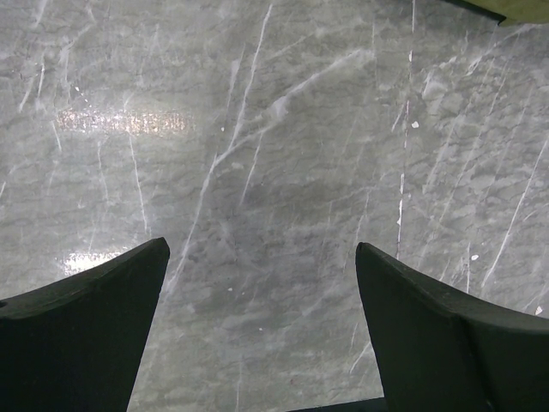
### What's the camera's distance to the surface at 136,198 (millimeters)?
246

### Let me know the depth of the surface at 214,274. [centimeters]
26.6

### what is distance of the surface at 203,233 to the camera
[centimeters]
26.0

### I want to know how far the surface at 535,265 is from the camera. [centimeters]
33.9

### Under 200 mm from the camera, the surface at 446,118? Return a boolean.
false

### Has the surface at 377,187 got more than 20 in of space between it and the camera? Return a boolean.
false

